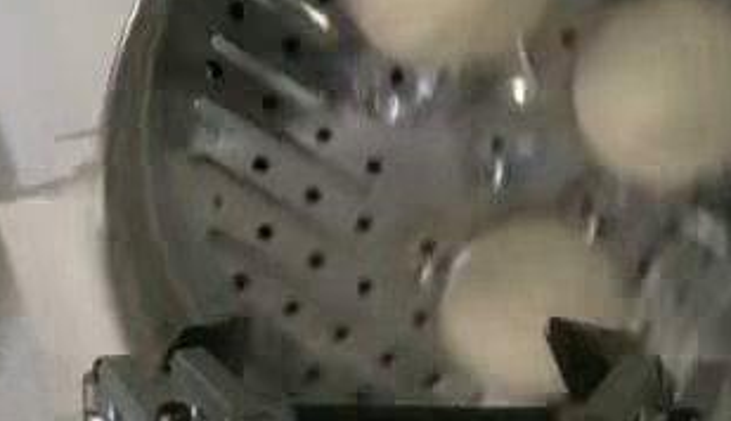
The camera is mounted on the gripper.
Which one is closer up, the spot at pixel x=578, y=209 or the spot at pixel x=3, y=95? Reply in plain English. The spot at pixel x=578, y=209 is closer.
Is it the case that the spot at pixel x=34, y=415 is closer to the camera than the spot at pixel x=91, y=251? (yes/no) No
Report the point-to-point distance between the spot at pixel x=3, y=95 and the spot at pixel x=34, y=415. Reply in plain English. They're about 0.201 m apart.
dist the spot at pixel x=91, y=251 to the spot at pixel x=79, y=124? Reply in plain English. I get 0.193 m.
